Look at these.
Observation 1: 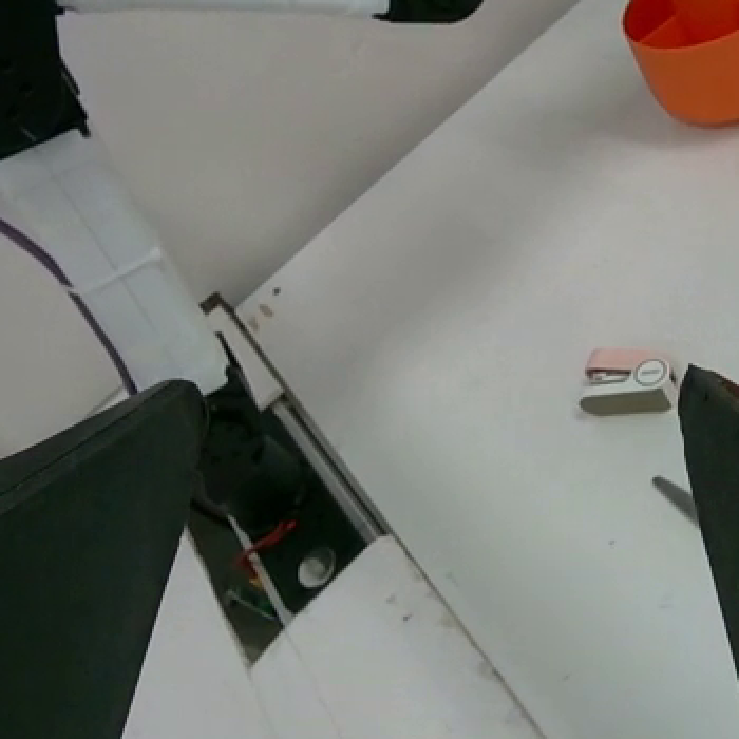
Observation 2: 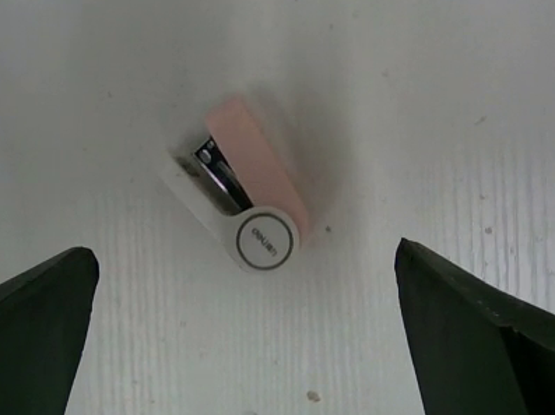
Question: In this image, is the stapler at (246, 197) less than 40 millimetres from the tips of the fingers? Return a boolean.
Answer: False

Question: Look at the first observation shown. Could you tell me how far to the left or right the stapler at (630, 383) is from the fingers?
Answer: Right by 110 millimetres.

